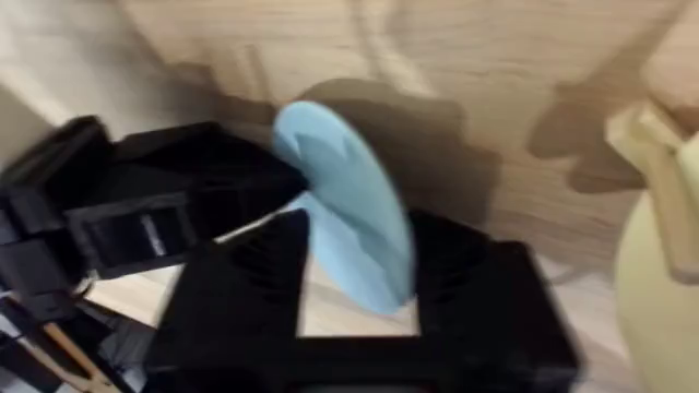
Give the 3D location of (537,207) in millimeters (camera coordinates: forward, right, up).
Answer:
(182, 84, -8)

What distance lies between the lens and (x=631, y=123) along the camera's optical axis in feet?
0.450

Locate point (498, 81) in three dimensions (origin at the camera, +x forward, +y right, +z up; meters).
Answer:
(0.155, 0.056, 0.043)

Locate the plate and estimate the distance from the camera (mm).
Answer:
(348, 207), 190 mm

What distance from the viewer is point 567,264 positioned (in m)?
0.195

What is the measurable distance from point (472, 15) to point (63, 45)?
0.257 metres

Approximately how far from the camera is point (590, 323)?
0.699ft

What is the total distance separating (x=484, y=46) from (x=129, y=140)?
188 millimetres

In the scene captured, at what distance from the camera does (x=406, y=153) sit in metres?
0.194

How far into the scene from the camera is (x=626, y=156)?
0.137m

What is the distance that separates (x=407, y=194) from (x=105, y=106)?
0.727 feet

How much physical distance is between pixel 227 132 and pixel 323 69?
0.085 metres

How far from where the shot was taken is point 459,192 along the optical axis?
0.641 ft

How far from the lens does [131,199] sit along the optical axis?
16.5 cm

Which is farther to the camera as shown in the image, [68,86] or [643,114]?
[68,86]

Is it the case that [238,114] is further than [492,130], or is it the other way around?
[238,114]

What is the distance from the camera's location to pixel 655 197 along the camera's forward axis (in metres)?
0.118

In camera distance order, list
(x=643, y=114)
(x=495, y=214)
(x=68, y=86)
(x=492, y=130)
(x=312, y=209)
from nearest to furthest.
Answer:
(x=643, y=114)
(x=492, y=130)
(x=495, y=214)
(x=312, y=209)
(x=68, y=86)
